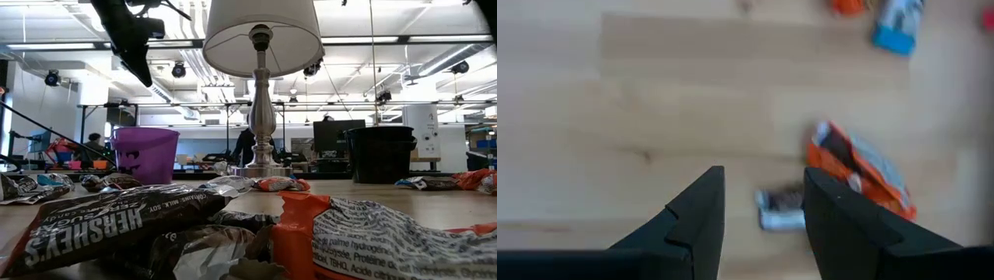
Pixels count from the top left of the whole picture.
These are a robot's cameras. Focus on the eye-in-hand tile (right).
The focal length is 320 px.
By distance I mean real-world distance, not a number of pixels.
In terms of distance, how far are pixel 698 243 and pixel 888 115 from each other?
0.21m

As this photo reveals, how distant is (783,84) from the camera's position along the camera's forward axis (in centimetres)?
22.2

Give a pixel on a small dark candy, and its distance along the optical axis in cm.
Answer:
[780,213], 21.8 cm

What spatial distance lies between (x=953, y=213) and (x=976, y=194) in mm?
25

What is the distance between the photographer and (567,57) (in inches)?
7.85

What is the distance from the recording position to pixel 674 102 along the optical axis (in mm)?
212

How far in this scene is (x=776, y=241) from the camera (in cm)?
23.2

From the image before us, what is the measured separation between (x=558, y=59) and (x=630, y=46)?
1.78 inches

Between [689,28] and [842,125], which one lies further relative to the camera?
[842,125]

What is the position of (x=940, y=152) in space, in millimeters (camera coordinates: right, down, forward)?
(149, 9, 246)

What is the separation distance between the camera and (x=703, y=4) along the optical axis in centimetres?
20.9

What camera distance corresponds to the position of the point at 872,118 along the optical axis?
23.5 cm

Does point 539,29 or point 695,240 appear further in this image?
point 539,29

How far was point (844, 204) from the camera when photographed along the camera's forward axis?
77mm

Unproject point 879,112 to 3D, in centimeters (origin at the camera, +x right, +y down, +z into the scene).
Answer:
(9.7, -2.1, 23.5)

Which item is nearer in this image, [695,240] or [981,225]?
[695,240]

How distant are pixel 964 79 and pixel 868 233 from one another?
0.24 meters

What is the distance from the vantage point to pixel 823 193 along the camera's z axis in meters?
0.08
